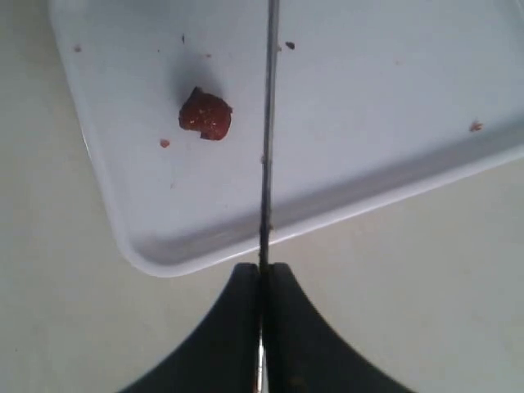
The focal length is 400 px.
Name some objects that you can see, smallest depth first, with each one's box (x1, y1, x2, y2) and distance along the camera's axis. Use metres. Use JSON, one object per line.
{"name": "dark red lump", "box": [178, 87, 233, 141], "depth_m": 0.205}
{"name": "small red crumb", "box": [469, 120, 484, 133], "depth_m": 0.222}
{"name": "white tray", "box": [50, 0, 524, 277], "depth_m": 0.226}

